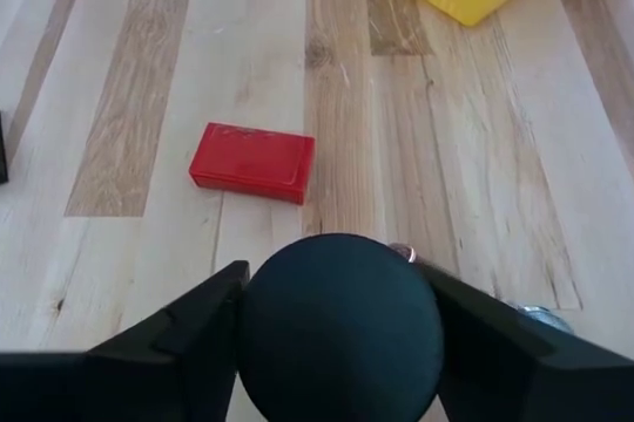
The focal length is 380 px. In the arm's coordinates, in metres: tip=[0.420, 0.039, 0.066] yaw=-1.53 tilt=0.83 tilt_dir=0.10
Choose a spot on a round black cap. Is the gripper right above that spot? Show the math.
Round black cap: pixel (341, 335)
Spot straight below the gripper: (329, 277)
Error right in the picture ≈ 0.000 m
Error up in the picture ≈ -0.020 m
Picture right, in the arm's axes = (cos(yaw), sin(yaw)) = (cos(-1.53), sin(-1.53)) = (0.041, -0.999)
Picture up, in the arm's axes = (-sin(yaw), cos(yaw)) = (0.999, 0.041)
Move = error right * picture right + error up * picture up = 0.000 * (0.041, -0.999) + (-0.020) * (0.999, 0.041) = (-0.020, -0.001) m
Target = tip + move = (0.420, 0.039) + (-0.020, -0.001) = (0.400, 0.038) m
Length of the move = sqrt((-0.020)^2 + (-0.001)^2) = 0.02002 m
Lined up (within 0.02 m)? 0.02002 >= 0.02, so no
